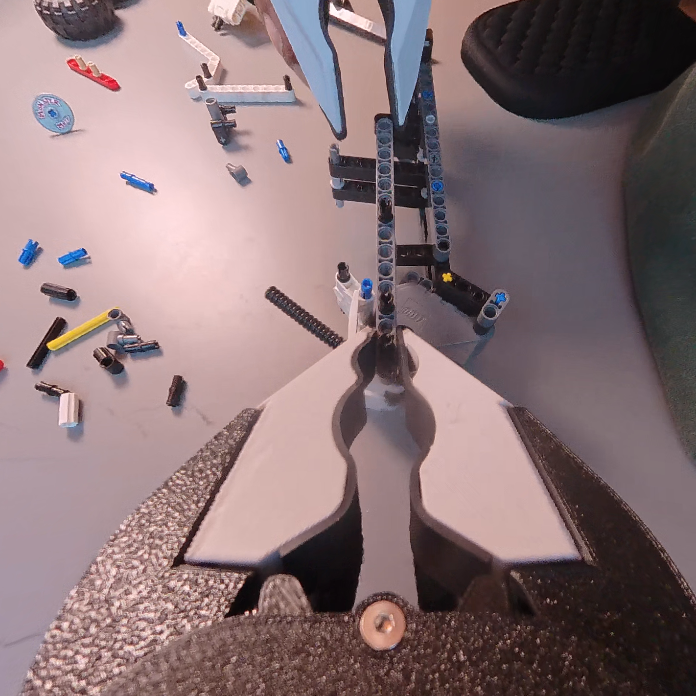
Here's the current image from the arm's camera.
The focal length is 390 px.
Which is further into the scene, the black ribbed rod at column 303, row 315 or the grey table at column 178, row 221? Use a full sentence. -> Ranking the black ribbed rod at column 303, row 315 and the grey table at column 178, row 221 by depth, the farther comes out as the grey table.
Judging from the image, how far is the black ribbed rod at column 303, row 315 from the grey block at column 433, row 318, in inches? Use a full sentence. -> Measured point to point, the black ribbed rod at column 303, row 315 and the grey block at column 433, row 318 are 2.7 inches apart.
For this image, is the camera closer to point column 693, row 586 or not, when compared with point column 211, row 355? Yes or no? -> yes
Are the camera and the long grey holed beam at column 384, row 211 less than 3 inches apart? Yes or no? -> no
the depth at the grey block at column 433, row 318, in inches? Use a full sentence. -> The grey block at column 433, row 318 sits 6.4 inches from the camera.
